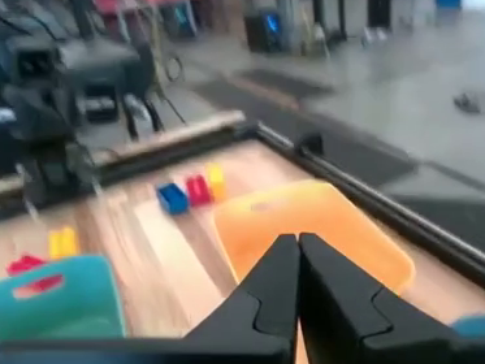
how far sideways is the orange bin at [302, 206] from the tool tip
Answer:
right by 1.6 inches
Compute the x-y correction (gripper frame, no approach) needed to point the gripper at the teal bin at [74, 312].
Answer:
left by 8.0 inches and down by 9.1 inches
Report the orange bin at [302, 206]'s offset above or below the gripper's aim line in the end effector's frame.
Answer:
down by 6.0 inches
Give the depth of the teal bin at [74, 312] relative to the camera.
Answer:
17.3 inches
